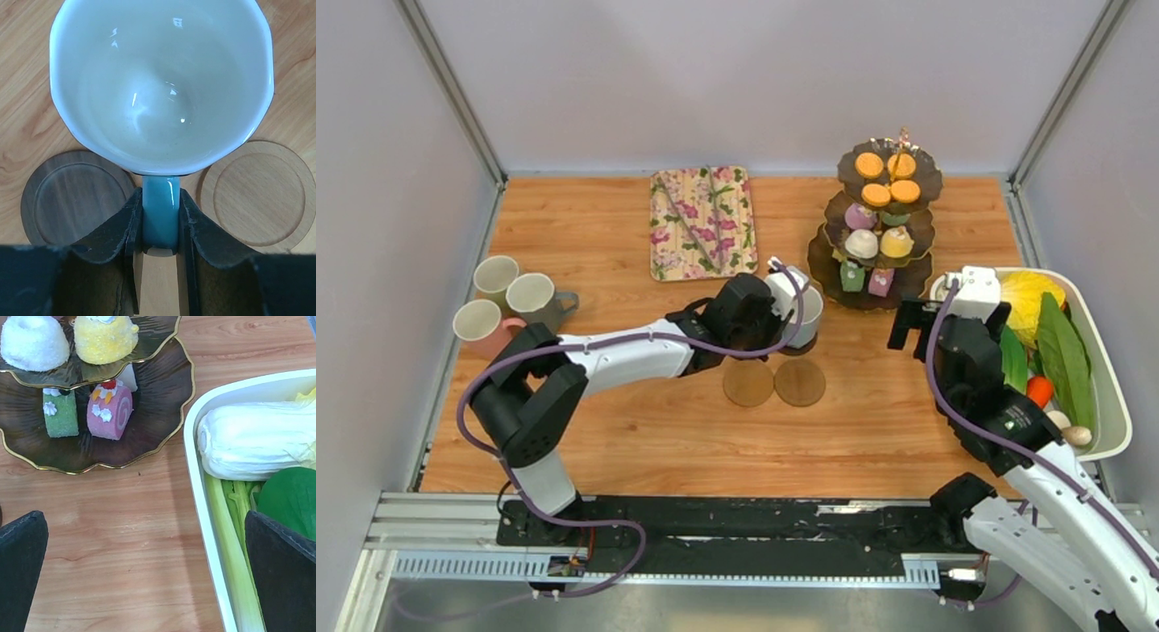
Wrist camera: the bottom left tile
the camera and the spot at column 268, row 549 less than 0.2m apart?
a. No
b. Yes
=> b.
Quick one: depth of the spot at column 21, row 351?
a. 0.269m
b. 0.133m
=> a.
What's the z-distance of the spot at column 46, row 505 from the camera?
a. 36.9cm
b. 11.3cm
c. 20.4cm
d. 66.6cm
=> a.
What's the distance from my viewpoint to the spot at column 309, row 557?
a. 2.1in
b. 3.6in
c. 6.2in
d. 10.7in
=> b.
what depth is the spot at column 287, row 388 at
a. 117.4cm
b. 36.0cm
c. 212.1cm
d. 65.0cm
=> b.
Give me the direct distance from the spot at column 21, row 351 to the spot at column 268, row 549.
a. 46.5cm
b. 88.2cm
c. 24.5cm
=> c.
